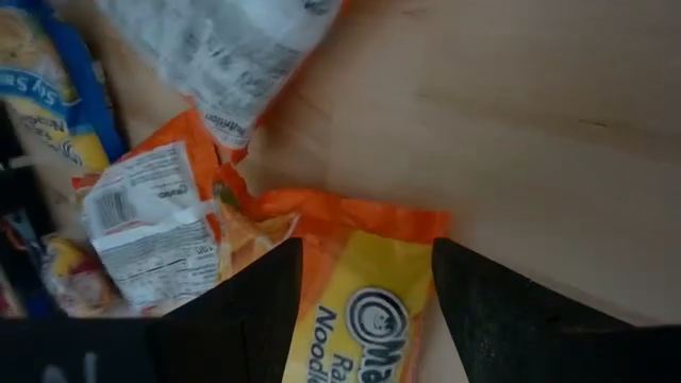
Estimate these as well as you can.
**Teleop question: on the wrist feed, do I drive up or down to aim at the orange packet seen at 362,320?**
down

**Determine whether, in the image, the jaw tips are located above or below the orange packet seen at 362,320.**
above

